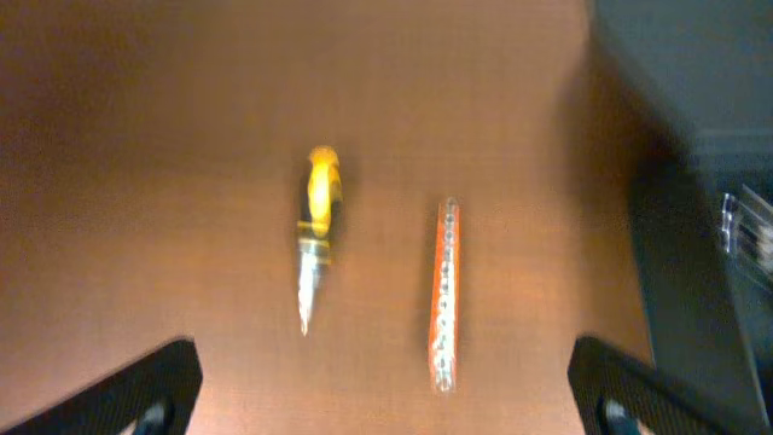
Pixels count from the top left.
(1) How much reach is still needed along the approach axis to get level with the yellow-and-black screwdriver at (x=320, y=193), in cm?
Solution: Approximately 21.3 cm.
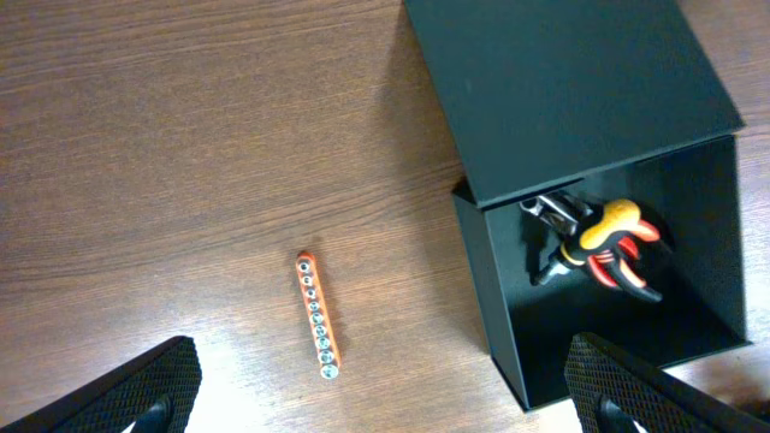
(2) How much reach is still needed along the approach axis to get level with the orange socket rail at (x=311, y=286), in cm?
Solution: Approximately 21.9 cm.
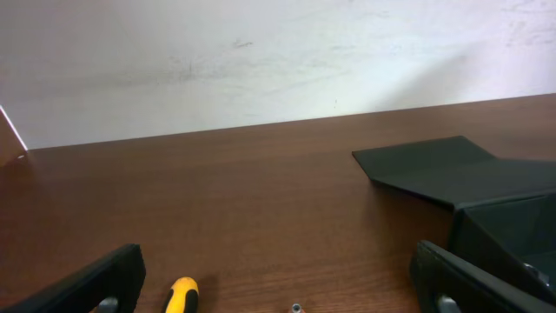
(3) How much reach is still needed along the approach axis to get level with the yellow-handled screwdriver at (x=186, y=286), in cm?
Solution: Approximately 10.4 cm.
